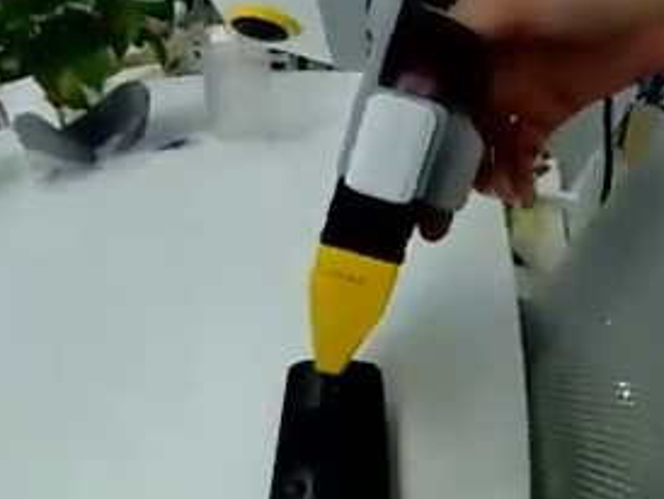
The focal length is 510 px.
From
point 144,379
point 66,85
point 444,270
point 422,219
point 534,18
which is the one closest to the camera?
point 534,18

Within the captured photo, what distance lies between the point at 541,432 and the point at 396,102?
152mm

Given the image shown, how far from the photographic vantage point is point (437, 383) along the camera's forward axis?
20.6cm

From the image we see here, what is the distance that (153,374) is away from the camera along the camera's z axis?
0.212 metres

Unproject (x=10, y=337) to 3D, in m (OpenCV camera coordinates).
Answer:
(-0.176, 0.035, 0.241)

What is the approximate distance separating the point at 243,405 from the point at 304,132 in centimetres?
49.3

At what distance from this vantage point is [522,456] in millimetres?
169

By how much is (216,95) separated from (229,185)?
20.4cm

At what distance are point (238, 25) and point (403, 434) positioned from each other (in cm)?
16.9

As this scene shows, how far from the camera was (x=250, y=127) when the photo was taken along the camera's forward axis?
0.614 metres

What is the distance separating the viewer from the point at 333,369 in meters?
0.174

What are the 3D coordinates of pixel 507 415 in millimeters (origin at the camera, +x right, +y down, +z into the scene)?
(71, 63, 189)

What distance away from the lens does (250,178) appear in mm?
460

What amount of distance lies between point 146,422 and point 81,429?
29mm

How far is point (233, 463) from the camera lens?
0.166m

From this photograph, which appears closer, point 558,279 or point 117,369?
point 117,369

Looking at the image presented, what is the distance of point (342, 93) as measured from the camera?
3.206 ft

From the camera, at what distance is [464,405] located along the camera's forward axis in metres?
0.194

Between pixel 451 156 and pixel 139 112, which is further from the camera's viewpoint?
pixel 139 112

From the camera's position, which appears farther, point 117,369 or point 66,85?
point 66,85

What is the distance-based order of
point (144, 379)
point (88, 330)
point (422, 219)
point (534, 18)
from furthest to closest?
point (88, 330), point (144, 379), point (422, 219), point (534, 18)

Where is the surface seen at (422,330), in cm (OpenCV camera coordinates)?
(4.4, 3.8, 24.2)

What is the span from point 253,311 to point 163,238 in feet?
0.399
